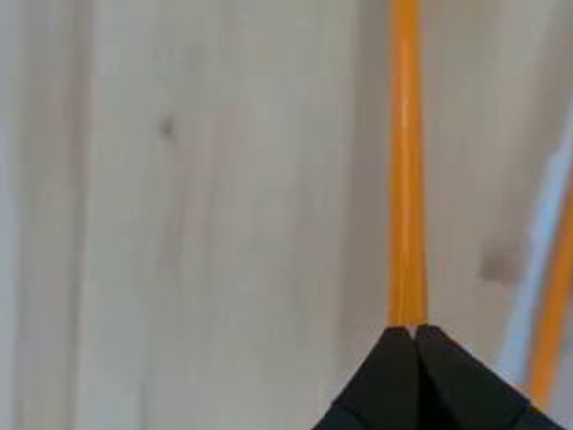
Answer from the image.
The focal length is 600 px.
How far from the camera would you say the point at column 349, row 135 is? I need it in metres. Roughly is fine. 0.20 m
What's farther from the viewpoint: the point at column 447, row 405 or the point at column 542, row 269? the point at column 542, row 269
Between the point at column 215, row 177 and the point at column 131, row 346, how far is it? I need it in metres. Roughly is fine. 0.07 m
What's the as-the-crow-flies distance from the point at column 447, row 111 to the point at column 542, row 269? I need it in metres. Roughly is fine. 0.06 m
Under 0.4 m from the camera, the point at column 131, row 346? yes
